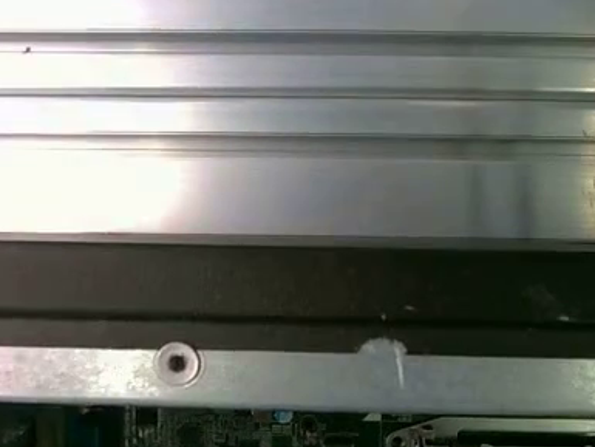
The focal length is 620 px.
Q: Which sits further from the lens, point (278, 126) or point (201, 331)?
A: point (278, 126)
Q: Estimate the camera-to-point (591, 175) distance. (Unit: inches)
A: approximately 9.2 inches
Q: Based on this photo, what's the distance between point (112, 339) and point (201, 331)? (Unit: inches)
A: approximately 0.4 inches
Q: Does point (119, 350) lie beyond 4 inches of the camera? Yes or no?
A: no
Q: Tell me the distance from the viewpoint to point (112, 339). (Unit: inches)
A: approximately 2.8 inches
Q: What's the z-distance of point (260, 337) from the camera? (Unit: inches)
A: approximately 2.7 inches
